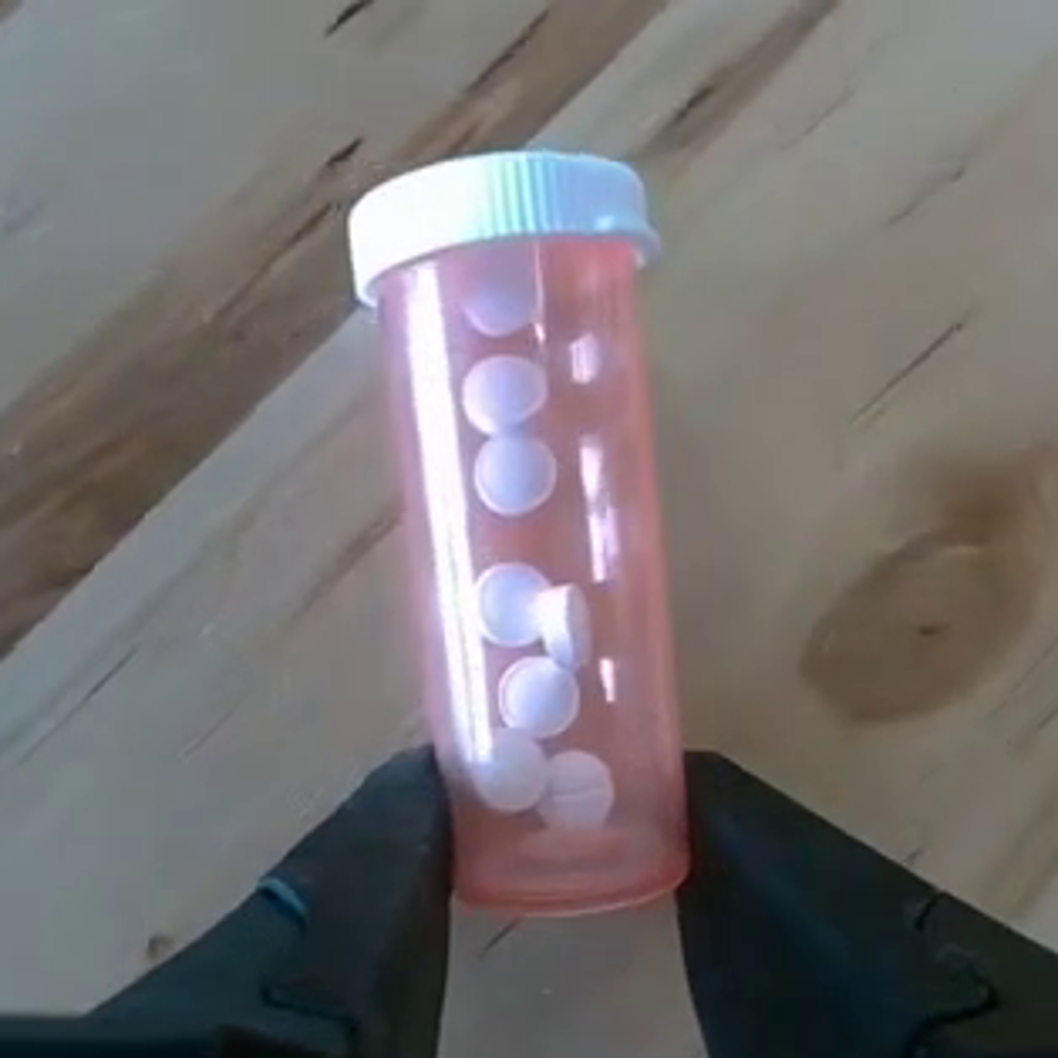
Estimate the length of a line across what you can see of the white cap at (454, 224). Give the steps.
Actual size ≈ 2.6 cm
Edges: (349, 240), (646, 196)
Size in the image = √((646 − 349)² + (240 − 196)²) = 300 px
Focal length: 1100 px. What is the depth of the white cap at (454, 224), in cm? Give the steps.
Distance = focal length × actual size ÷ size in the image = 1100 × 2.6 ÷ 300 = 9.5 cm
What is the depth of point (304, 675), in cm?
10.9
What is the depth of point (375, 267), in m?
0.095
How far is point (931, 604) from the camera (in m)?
0.117
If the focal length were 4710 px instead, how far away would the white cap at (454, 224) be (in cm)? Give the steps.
Distance = focal length × actual size ÷ size in the image = 4710 × 2.6 ÷ 300 = 40.8 cm
